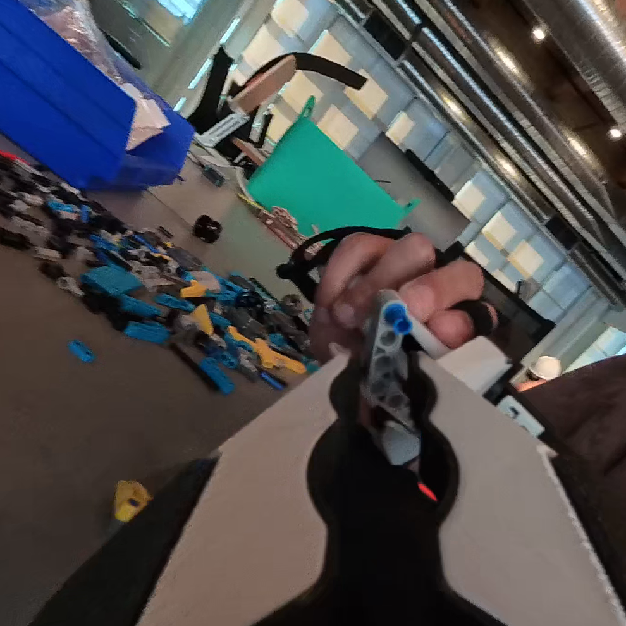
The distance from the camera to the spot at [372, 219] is one thousand five hundred eighteen millimetres.
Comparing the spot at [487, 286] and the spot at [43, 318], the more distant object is the spot at [487, 286].
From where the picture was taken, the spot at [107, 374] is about three hundred thirteen millimetres away.
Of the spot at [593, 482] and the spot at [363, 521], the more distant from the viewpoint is the spot at [363, 521].
